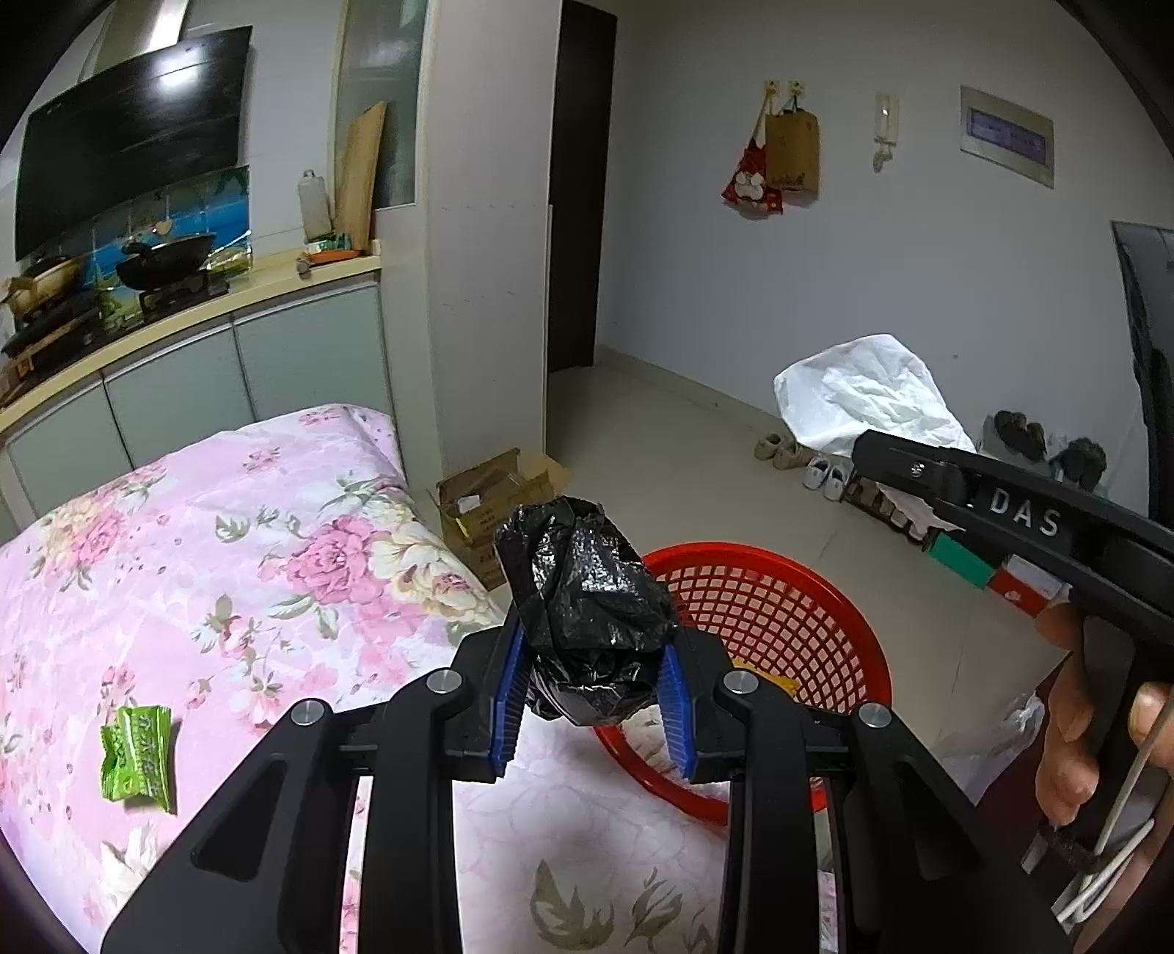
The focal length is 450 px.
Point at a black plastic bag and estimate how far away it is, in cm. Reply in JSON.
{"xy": [596, 617], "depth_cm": 9.1}
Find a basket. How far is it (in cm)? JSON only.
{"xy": [780, 621], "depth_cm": 32.3}
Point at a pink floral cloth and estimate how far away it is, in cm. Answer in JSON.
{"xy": [266, 568], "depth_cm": 24.3}
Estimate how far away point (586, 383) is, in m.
2.224
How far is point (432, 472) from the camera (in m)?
1.108
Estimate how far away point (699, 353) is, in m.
2.009
